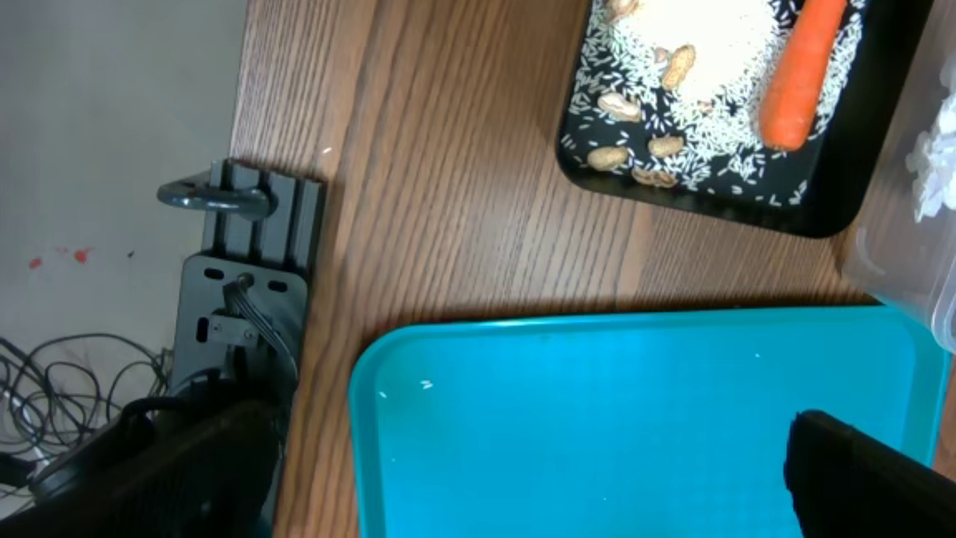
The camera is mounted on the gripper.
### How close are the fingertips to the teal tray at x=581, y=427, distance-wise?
About 30.0 cm straight-line.

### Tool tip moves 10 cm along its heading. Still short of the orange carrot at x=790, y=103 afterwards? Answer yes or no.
yes

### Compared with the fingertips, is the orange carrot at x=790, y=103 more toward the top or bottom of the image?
The orange carrot at x=790, y=103 is nearer the top of the image than the fingertips.

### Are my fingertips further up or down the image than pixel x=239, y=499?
In the image, the fingertips appear further up.

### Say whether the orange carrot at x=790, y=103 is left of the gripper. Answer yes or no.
no

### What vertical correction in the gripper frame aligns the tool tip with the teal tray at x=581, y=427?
The gripper should go 21.1 cm down.

